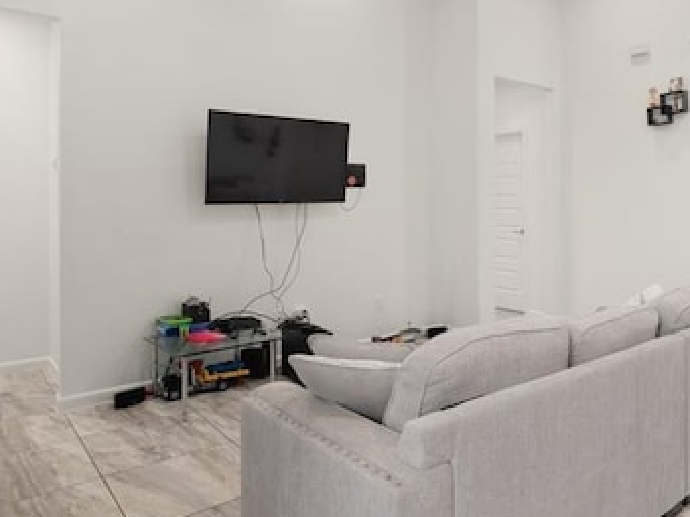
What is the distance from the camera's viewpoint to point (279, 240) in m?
4.77

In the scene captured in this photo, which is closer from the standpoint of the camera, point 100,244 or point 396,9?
point 100,244

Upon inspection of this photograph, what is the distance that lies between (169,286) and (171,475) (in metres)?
1.55

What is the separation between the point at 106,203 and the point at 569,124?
13.6ft

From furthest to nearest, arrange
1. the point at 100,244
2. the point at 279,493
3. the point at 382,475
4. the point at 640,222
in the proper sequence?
the point at 640,222, the point at 100,244, the point at 279,493, the point at 382,475

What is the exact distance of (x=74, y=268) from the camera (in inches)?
158

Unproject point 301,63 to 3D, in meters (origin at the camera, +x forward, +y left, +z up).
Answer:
(4.73, 0.33, 1.57)

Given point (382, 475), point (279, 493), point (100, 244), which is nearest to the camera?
point (382, 475)

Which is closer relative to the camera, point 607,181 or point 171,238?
point 171,238

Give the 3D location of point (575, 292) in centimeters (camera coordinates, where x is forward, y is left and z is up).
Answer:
(563, -231, -35)

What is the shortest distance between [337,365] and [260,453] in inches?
16.0

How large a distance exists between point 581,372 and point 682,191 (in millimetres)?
3519

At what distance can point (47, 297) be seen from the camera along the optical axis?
5067 millimetres

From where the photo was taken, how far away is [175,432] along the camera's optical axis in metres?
3.62

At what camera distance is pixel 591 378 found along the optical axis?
1.85 metres

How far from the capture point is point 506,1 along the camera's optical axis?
16.8 ft

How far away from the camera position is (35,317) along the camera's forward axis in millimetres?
5047

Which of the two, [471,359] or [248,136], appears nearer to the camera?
[471,359]

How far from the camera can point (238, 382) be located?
4466mm

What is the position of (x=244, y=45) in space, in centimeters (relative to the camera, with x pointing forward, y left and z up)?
(447, 73, 160)

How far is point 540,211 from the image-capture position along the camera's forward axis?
230 inches

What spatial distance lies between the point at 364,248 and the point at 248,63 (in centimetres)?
178

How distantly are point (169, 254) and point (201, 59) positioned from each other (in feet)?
4.55
